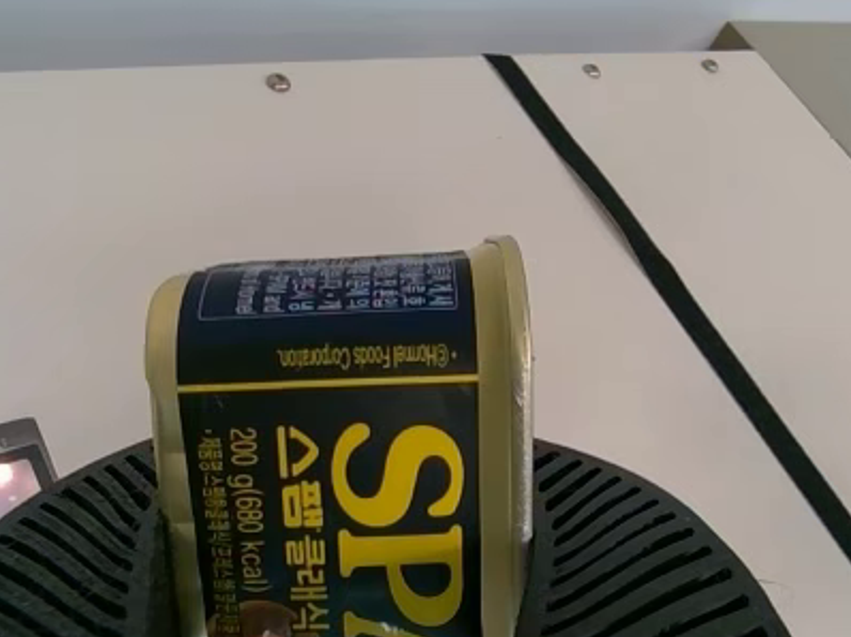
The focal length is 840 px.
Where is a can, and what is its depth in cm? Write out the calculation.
Location: (345, 434)
Edge pixels: (176, 570), (530, 536)
Size in the image = √((530 - 176)² + (570 - 536)²) = 356 px
Actual size ≈ 4.7 cm
Depth = focal length · actual size / size in the image = 840 · 4.7 / 356 = 11.1 cm
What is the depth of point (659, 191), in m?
0.55
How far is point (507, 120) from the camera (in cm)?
53.3
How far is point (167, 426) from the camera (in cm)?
10.7
